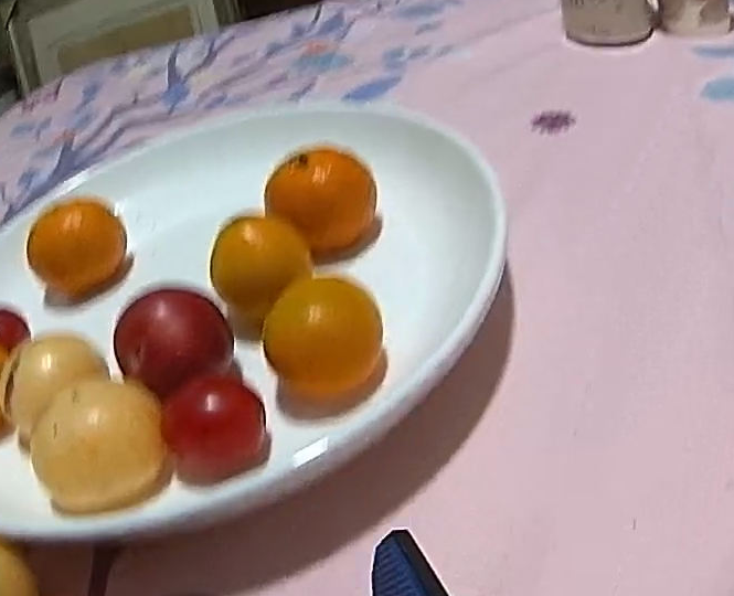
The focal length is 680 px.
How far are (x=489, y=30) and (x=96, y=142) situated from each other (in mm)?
316

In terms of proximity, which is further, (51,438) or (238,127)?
(238,127)

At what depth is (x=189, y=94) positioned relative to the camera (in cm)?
54.7

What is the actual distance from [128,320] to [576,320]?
0.496 ft

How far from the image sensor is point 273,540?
183 mm

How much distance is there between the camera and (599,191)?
0.29m

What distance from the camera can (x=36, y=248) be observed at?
28.0cm

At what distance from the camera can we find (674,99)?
0.34 m

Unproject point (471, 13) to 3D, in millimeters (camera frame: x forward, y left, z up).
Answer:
(526, -97, 232)

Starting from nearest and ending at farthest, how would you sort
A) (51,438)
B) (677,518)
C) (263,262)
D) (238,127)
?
(677,518)
(51,438)
(263,262)
(238,127)

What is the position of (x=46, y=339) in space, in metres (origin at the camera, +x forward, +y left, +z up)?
(0.216, 0.110, -0.013)

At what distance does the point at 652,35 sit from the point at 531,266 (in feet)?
0.94

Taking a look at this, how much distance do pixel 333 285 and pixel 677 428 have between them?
0.367 ft

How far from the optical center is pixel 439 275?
0.24 metres

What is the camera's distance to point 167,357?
0.20 m

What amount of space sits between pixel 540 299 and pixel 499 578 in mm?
111

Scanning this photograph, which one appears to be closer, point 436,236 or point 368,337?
point 368,337

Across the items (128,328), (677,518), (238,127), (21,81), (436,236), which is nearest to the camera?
(677,518)

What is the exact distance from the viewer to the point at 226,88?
1.725ft

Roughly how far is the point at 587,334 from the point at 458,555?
9.2 centimetres

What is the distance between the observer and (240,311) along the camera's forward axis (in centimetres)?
23.7

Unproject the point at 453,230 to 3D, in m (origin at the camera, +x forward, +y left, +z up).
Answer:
(0.255, -0.033, 0.025)

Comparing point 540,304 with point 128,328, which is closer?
point 128,328
